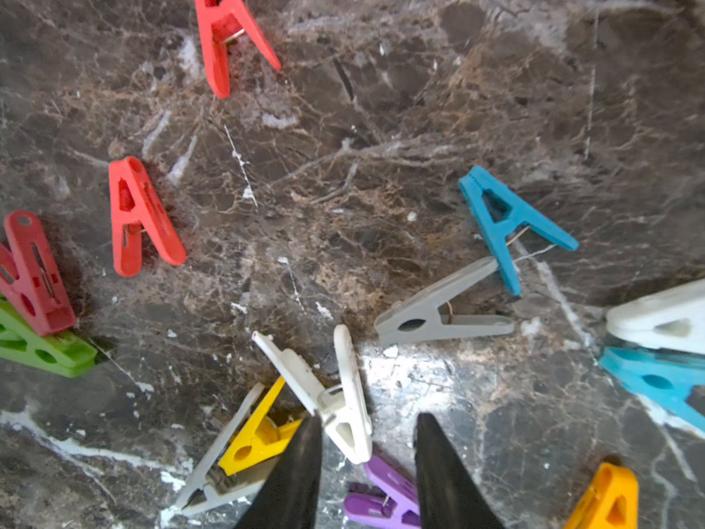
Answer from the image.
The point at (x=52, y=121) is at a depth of 14.6 centimeters.
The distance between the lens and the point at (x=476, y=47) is 11.2 centimeters.
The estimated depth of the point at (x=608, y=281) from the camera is 11.8 centimeters.
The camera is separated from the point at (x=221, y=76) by 12.4 centimeters.
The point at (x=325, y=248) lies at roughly 13.4 centimeters from the camera.
